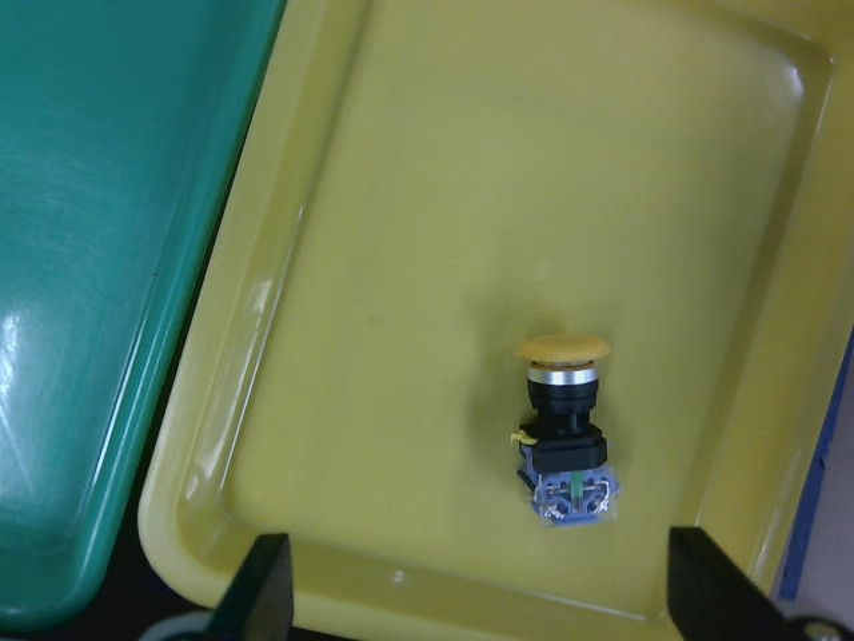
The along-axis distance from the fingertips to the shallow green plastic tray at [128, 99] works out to 10.6 cm.
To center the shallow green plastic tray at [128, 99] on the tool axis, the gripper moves 13.4 cm to the left and 13.6 cm up.
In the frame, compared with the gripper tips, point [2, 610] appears lower.
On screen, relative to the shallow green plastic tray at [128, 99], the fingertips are lower.
